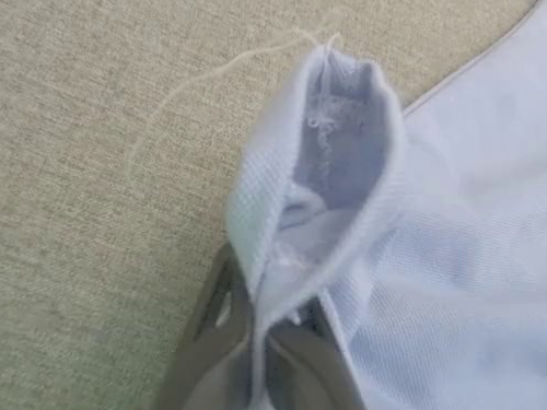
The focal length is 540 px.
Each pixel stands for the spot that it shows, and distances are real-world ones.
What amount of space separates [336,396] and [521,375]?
0.13 metres

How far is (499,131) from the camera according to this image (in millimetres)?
224

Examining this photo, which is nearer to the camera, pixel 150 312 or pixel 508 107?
pixel 150 312

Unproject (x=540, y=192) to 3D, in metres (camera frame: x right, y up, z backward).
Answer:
(0.103, 0.005, -0.210)

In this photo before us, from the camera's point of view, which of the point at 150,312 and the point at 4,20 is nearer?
the point at 150,312

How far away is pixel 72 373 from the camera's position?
0.402 ft

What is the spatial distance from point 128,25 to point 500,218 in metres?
0.14

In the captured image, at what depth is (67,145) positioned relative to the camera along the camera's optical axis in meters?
0.14

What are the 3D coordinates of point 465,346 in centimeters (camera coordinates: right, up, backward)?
(5.9, -4.3, -16.5)

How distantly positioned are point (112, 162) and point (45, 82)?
3.1 centimetres

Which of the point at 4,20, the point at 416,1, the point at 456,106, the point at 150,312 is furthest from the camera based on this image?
the point at 416,1

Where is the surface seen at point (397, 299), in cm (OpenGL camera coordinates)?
(3.7, -2.8, -16.2)

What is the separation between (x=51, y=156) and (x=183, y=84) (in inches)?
1.89

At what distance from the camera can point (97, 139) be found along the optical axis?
14.9 centimetres

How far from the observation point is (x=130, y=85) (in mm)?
161

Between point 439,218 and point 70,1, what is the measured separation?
138 millimetres

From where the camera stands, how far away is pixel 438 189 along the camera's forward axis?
0.19 m

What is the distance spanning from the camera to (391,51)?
21.7cm

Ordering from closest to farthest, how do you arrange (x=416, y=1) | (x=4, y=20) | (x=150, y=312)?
(x=150, y=312), (x=4, y=20), (x=416, y=1)

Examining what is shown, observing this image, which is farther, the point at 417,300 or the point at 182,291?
the point at 417,300

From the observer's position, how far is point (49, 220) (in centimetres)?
13.5

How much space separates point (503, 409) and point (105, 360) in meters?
0.12

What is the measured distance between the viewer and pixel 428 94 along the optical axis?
211 mm
